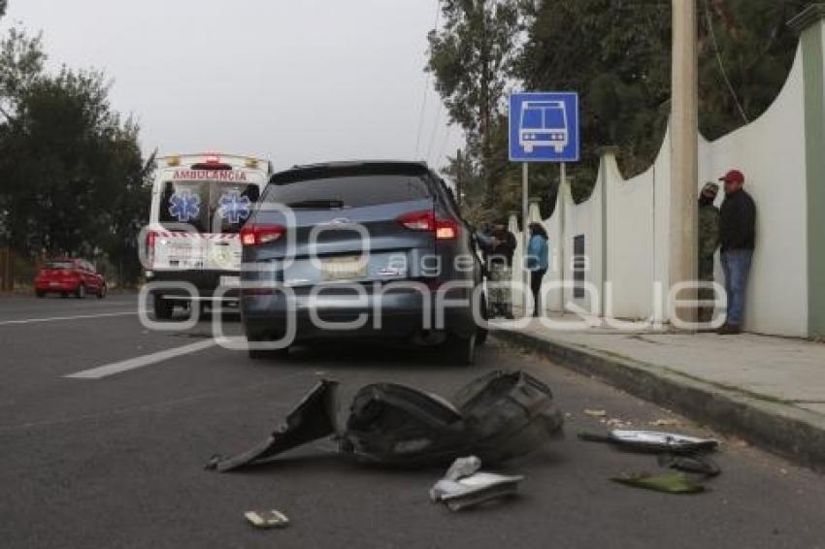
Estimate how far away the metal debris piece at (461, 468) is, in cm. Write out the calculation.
Edge pixels: (443, 476), (481, 464)
True span ≈ 17.2 cm
Span in pixels = √((481 - 443)² + (476 - 464)²) = 40 px
Focal length ≈ 950 px
Depth = focal length · true span / span in pixels = 950 · 17.2 / 40 = 408.5 cm
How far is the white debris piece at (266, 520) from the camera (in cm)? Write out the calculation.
Edge pixels: (245, 520), (288, 517)
True span ≈ 16.2 cm
Span in pixels = √((288 - 245)² + (520 - 517)²) = 43 px
Depth = focal length · true span / span in pixels = 950 · 16.2 / 43 = 357.9 cm
